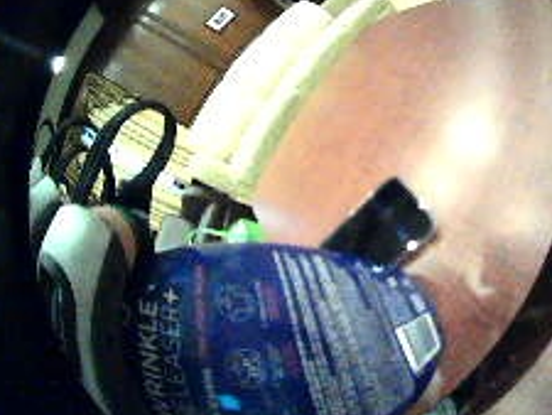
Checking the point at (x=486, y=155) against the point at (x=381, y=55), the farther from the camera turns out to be the point at (x=381, y=55).
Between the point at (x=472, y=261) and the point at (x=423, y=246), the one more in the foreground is the point at (x=472, y=261).
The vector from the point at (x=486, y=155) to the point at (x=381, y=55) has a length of 15 in.
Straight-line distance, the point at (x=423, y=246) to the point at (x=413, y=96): 9 in.
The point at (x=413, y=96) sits 8 in from the camera.
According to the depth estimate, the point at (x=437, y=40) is 6 in from the camera.
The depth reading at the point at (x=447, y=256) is 4 in.
